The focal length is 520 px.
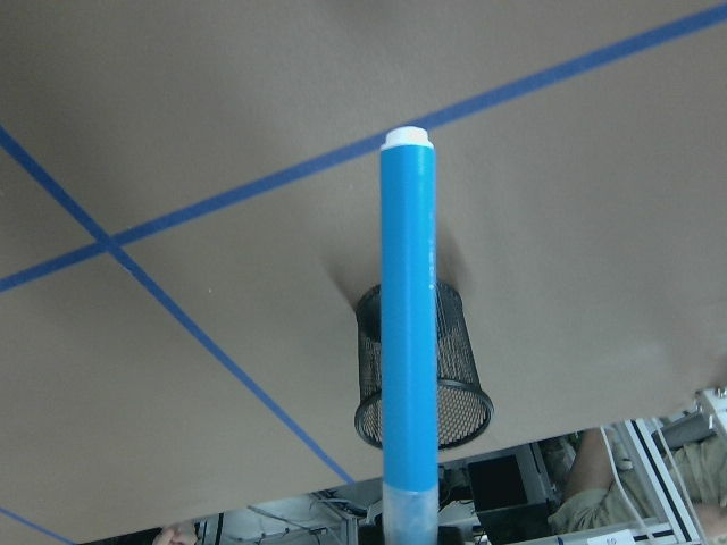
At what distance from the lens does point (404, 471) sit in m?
0.127

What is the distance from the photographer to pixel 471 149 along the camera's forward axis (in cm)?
31.4

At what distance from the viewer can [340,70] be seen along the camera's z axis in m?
0.280

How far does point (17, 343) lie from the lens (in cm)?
42.0

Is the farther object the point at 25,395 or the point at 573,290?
the point at 25,395

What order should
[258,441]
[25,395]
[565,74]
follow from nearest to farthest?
1. [565,74]
2. [25,395]
3. [258,441]

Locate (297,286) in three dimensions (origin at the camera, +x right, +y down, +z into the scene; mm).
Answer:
(-49, 12, 389)

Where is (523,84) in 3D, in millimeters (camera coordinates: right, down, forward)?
(88, -102, 288)

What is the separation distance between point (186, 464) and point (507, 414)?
1.135 ft

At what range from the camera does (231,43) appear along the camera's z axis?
0.269 metres

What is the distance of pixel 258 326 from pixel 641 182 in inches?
11.47

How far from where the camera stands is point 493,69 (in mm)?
282

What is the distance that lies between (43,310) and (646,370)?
0.512 metres

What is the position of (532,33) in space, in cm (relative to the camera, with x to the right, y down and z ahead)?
(8.7, -12.2, 27.0)

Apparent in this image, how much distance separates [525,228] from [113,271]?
0.952 ft

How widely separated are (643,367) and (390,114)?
346mm

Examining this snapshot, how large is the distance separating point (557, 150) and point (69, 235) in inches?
12.54

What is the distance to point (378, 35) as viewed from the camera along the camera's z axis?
0.268 metres

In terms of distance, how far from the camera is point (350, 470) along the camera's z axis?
59.1cm

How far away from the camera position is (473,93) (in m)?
0.291

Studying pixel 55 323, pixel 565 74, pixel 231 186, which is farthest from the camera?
pixel 55 323

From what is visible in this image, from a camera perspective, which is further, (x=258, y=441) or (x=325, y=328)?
(x=258, y=441)

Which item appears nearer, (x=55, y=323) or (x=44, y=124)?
(x=44, y=124)
